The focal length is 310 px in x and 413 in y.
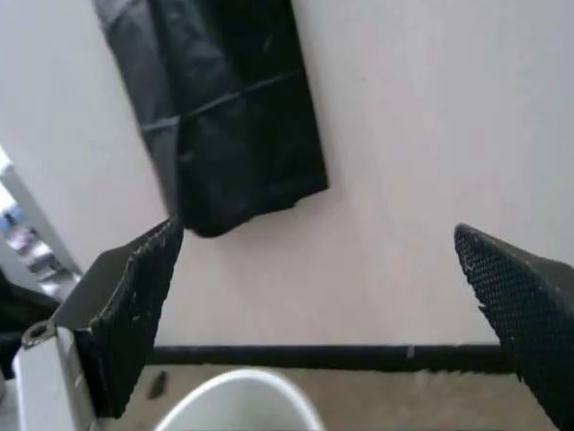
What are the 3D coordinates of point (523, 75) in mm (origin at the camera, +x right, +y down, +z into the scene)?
(269, -119, 362)

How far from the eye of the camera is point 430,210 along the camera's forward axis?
18.25 inches

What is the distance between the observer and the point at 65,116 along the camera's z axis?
586mm

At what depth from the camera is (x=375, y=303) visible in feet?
1.882

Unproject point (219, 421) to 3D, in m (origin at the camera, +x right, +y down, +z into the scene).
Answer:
(-0.092, 0.211, 0.421)

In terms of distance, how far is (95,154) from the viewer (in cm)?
60.7

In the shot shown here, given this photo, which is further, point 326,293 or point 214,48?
point 326,293

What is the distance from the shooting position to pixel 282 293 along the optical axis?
628mm

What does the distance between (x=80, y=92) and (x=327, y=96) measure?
17.32 inches

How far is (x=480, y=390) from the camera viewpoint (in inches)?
21.69

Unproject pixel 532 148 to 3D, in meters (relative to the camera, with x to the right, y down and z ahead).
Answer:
(0.302, -0.062, 0.391)

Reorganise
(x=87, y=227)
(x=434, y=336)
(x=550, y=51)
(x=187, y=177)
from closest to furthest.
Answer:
1. (x=550, y=51)
2. (x=187, y=177)
3. (x=434, y=336)
4. (x=87, y=227)

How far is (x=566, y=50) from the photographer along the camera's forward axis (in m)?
0.343

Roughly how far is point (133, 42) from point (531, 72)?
495 millimetres

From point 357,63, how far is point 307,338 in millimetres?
437

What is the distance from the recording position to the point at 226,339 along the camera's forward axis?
0.754 meters

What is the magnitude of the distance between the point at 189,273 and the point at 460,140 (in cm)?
54.3

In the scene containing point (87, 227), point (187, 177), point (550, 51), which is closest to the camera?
point (550, 51)

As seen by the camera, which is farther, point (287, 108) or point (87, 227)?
point (87, 227)

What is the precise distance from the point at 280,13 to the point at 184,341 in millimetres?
667

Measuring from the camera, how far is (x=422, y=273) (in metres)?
0.517

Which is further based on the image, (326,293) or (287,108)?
(326,293)

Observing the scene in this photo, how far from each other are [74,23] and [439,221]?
61.2 centimetres
